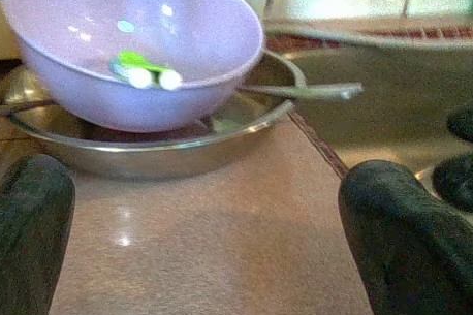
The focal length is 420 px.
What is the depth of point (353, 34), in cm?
42.9
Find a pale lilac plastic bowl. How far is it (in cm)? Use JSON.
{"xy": [77, 6], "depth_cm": 25.3}
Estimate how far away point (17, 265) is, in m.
0.07
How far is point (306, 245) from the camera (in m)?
0.17
